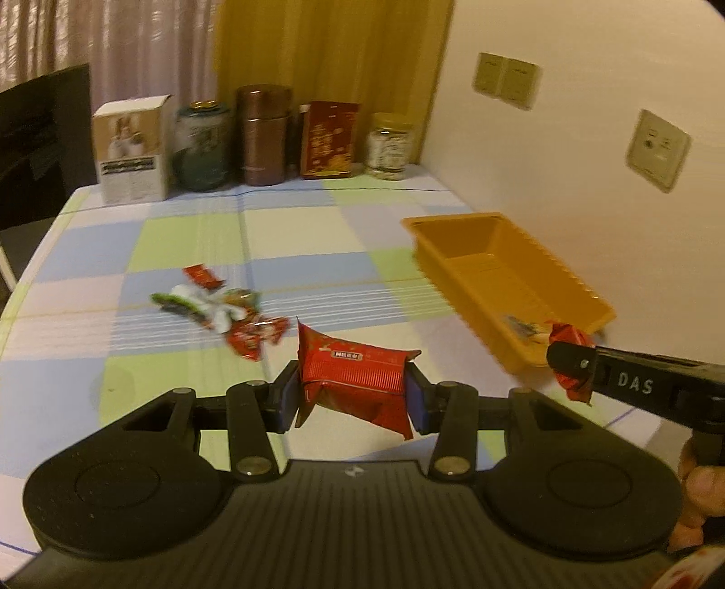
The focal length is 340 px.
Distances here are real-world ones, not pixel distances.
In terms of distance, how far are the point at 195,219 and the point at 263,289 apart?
221mm

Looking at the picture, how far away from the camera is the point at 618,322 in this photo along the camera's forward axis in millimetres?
392

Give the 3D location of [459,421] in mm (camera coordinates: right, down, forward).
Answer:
(27, 34, 79)

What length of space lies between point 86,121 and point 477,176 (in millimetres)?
1041

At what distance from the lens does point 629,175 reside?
341 mm

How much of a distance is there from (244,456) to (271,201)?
577 mm

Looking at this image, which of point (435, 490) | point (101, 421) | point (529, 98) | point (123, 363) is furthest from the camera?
point (529, 98)

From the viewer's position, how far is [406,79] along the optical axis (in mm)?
685

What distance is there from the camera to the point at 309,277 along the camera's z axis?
44.6 cm

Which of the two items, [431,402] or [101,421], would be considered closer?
[431,402]

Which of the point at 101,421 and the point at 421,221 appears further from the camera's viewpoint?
the point at 421,221

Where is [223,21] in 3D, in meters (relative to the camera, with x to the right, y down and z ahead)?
(-0.251, -0.515, 0.475)

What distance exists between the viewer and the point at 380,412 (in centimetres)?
13.5

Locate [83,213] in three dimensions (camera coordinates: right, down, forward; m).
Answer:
(-0.516, -0.139, 0.488)

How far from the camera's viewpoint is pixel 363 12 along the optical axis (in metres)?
0.547

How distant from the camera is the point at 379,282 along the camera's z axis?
1.492 feet

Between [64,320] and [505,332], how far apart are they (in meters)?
0.515

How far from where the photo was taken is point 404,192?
2.278 ft

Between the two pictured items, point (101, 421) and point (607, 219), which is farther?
point (607, 219)

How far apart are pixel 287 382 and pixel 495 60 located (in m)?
0.699

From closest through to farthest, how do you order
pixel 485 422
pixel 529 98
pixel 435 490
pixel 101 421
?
pixel 435 490 → pixel 485 422 → pixel 101 421 → pixel 529 98

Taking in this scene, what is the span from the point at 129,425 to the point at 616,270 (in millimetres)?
553

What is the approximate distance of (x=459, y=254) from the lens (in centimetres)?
52.6
